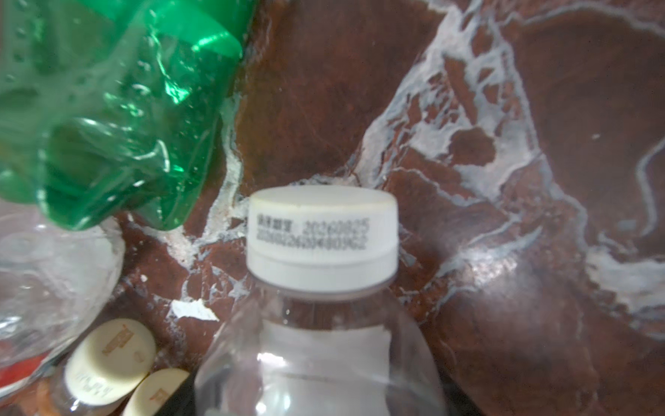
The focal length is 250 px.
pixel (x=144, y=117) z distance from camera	7 cm
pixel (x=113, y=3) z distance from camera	7 cm
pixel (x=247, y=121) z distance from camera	10 cm
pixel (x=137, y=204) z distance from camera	8 cm
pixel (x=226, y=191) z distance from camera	11 cm
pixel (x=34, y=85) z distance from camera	6 cm
